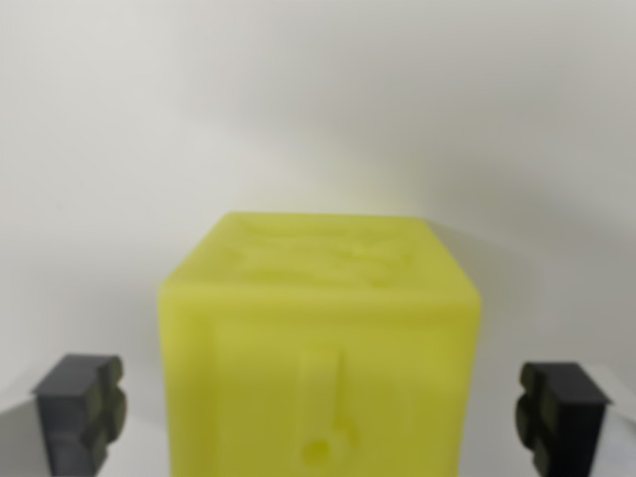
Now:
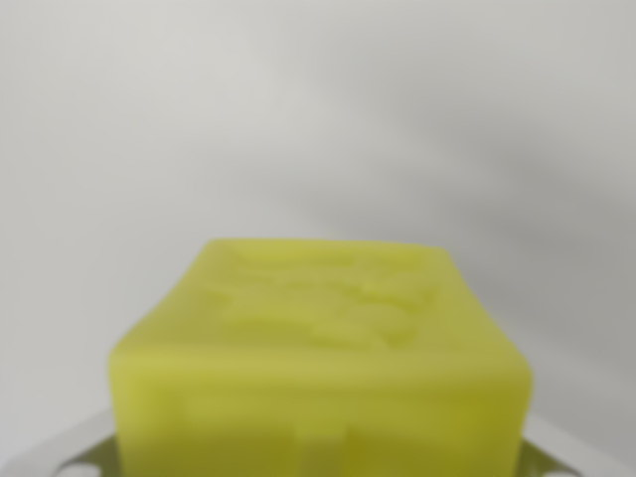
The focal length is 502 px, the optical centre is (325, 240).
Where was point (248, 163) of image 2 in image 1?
[135, 267]
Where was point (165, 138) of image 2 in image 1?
out of view
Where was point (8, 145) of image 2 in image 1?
out of view
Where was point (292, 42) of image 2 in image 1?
out of view
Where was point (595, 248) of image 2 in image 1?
out of view
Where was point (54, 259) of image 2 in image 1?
out of view
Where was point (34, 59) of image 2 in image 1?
out of view
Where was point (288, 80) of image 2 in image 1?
[229, 55]
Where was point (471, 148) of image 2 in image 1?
out of view
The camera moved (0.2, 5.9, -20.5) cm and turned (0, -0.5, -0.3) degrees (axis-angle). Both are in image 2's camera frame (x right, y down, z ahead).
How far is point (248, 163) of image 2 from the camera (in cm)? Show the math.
Match in image 1: (135, 267)
Lens distortion: small
Without the rotation = (135, 267) rotated by (0, 0.5, 0.3) degrees = (140, 266)
Shift in x = 140 - 248 = -108 px
Pixels from centre = 140 - 325 = -185 px
Depth = (focal length * move right - pixels from centre * move ahead) / shift = (502 * 0.2 - (-185) * (-20.5)) / (-108) = (100.4 - 3792.5) / (-108) = -3692.1 / (-108) = 34.2 cm
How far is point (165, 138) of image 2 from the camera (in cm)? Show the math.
Match in image 1: out of view, so can't triangulate
Depth ≈ 33.4 cm
